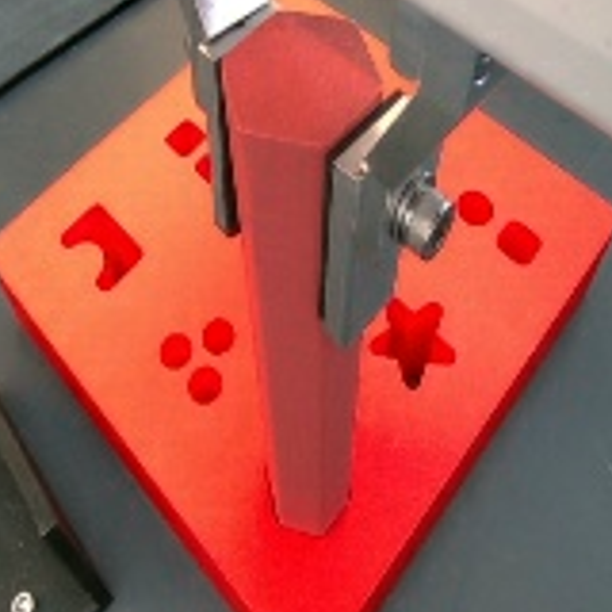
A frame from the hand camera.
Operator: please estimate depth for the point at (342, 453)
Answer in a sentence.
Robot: The point at (342, 453) lies at roughly 201 mm from the camera.
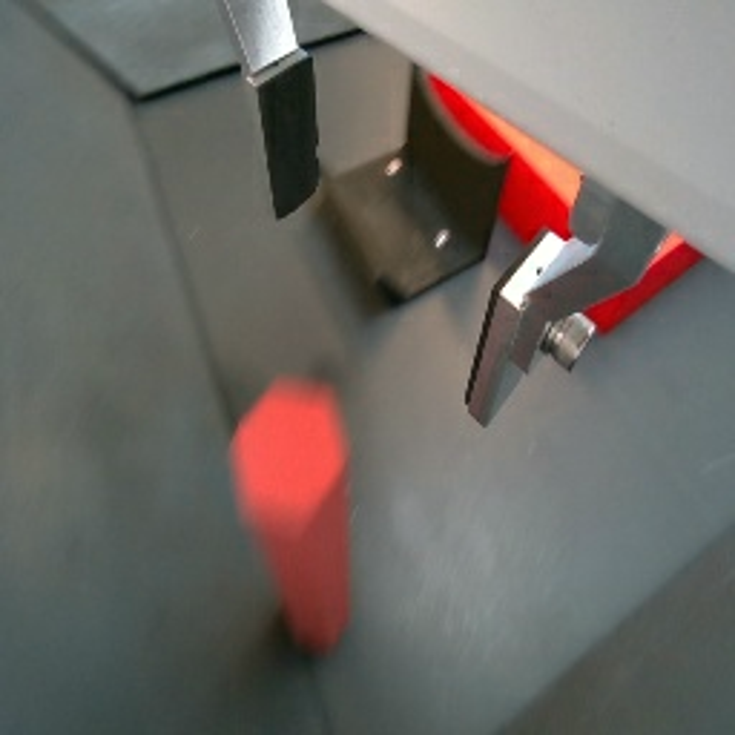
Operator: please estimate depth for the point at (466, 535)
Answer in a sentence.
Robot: The point at (466, 535) lies at roughly 268 mm from the camera.
